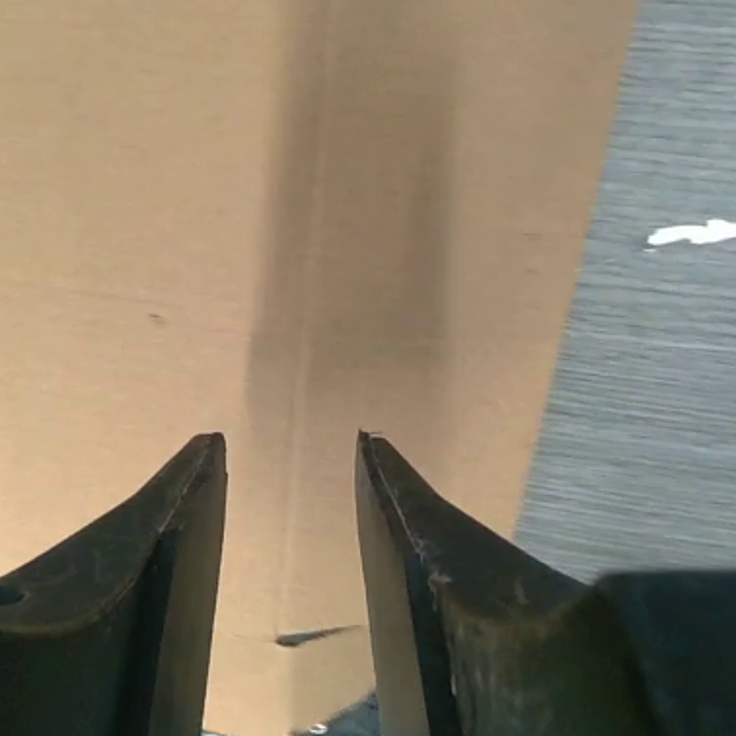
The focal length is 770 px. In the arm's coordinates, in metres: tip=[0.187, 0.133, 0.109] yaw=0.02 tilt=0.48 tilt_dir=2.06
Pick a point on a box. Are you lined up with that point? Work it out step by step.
Box: at (82, 174)
Going straight down, the gripper lands at: (318, 370)
Offset right in the image: about -0.053 m
Offset up in the image: about 0.043 m
Image right, in the arm's axes = (cos(yaw), sin(yaw)) = (cos(0.02), sin(0.02)) = (1.000, 0.020)
Image up, in the arm's axes = (-sin(yaw), cos(yaw)) = (-0.020, 1.000)
Move = offset right * image right + offset up * image up = -0.053 * (1.000, 0.020) + 0.043 * (-0.020, 1.000) = (-0.054, 0.042) m
Target = tip + move = (0.187, 0.133) + (-0.054, 0.042) = (0.133, 0.175) m
Distance to move = sqrt((-0.054)^2 + 0.042^2) = 0.068 m
Lined up (within 0.02 m)? 0.068 >= 0.02, so no
